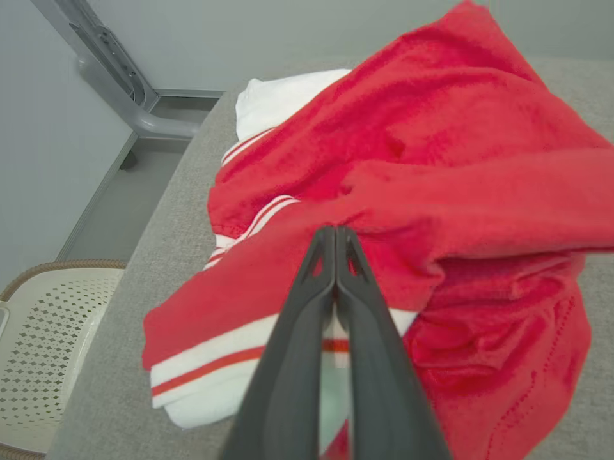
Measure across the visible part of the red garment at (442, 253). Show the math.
Physical size ≈ 19.7 cm
Endpoints: (227, 163), (584, 313)
Size in the image = sqrt((584 - 227)^2 + (313 - 163)^2) = 387 px
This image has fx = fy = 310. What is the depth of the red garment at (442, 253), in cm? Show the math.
Distance from the camera = focal length * physical size / size in the image = 310 * 19.7 / 387 = 15.8 cm
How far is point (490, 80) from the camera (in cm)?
17.7
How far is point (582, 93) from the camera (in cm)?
20.0
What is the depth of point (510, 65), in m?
0.180
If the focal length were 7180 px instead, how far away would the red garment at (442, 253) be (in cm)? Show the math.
Distance from the camera = focal length * physical size / size in the image = 7180 * 19.7 / 387 = 365.5 cm
